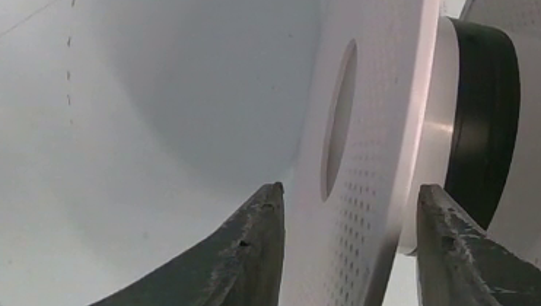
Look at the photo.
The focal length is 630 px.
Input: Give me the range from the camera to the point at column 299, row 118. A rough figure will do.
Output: From the lens, the point at column 299, row 118 is about 31 centimeters away.
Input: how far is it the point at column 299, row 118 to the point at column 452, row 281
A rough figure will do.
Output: From the point at column 299, row 118 to the point at column 452, row 281 it is 22 centimeters.
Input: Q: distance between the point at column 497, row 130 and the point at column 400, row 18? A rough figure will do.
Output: A straight line from the point at column 497, row 130 to the point at column 400, row 18 would be 6 centimeters long.
